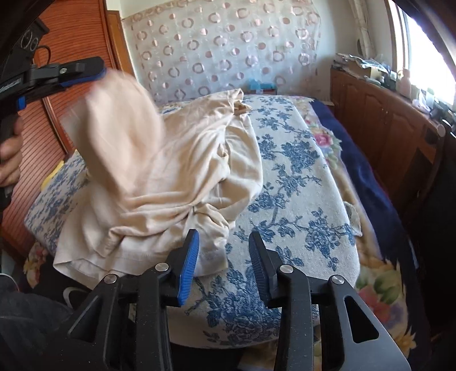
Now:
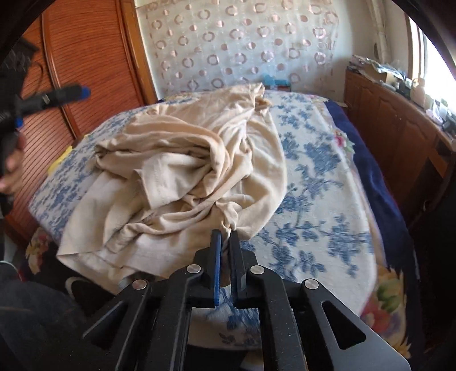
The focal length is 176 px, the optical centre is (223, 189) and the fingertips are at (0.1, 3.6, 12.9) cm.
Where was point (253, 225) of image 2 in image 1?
[230, 225]
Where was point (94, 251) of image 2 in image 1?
[85, 257]
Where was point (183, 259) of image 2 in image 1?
[161, 259]
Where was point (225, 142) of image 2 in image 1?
[202, 148]
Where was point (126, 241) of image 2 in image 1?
[112, 246]
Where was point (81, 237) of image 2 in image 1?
[73, 245]
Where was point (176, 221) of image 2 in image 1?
[156, 223]
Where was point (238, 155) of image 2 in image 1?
[215, 159]
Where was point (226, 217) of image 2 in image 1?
[203, 218]
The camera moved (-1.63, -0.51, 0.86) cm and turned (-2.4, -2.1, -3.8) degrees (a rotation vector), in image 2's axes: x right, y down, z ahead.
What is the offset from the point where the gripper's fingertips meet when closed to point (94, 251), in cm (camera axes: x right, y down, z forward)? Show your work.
Match in image 1: (85, 257)
Lens distortion: too large to triangulate
Depth by eye ~ 13.6 cm
Right of the camera ~ -13.2 cm
Down from the camera ~ 6.3 cm
Offset = (right, down, depth) - fingertips = (-13.2, 6.3, 13.6) - (0.1, 3.6, 12.9) = (-13.3, 2.7, 0.7) cm
Between the fingers? no
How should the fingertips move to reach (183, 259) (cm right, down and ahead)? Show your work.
Match in image 1: (161, 259)
Lens distortion: too large to triangulate
Depth by eye ~ 12.0 cm
Right of the camera ~ -2.9 cm
Down from the camera ~ 5.2 cm
Offset = (right, down, depth) - fingertips = (-2.9, 5.2, 12.0) - (0.1, 3.6, 12.9) = (-3.0, 1.6, -0.9) cm
Between the fingers? maybe
